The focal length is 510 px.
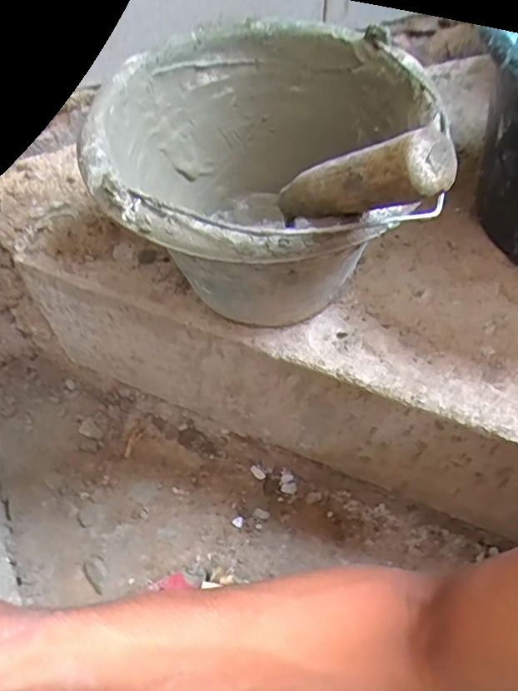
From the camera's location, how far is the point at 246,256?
0.302 m

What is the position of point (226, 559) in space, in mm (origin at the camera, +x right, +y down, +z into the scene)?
(-36, 240, 572)

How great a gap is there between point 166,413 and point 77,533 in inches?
6.79

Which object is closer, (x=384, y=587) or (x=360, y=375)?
(x=384, y=587)

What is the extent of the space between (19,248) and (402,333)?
0.394 metres

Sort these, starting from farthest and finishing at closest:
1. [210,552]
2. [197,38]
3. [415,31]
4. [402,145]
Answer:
[415,31] → [210,552] → [197,38] → [402,145]

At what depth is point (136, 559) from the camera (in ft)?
1.882

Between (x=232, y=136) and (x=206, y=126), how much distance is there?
1.18 inches

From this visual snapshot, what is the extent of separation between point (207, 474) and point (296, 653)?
0.349 m

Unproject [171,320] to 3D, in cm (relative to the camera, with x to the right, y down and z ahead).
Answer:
(-8.2, -2.4, 48.1)

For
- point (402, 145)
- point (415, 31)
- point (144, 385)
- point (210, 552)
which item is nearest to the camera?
point (402, 145)

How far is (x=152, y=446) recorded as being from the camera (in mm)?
649

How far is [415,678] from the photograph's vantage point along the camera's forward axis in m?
0.302

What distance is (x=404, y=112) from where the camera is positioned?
0.389m

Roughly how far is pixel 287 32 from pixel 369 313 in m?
0.250

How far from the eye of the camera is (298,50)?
437mm

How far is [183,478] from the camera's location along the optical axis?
2.054ft

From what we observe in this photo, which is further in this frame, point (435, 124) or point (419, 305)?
point (419, 305)

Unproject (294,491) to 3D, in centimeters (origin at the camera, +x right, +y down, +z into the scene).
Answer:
(4.2, 17.5, 61.0)

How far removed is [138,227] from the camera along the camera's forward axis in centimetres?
31.3

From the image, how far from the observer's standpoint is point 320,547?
57.7 cm

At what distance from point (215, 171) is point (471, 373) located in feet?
1.001

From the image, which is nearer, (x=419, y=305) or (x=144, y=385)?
(x=419, y=305)
